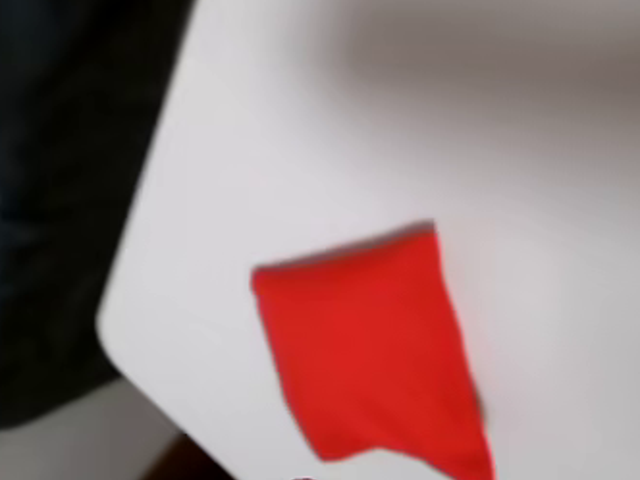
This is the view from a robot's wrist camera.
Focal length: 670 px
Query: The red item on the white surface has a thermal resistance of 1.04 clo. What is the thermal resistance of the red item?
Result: The red item's thermal resistance is 1.04 clo.
Query: From this vantage point, how far off is the point at <374, 351>, in meters?
Result: 0.312
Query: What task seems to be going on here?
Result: Possibly handling a piece of cloth
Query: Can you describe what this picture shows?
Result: A red, roughly square piece that looks like fabric lies on a white surface with an angled corner, with something dark at the left side.
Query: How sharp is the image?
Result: Rather blurry and soft
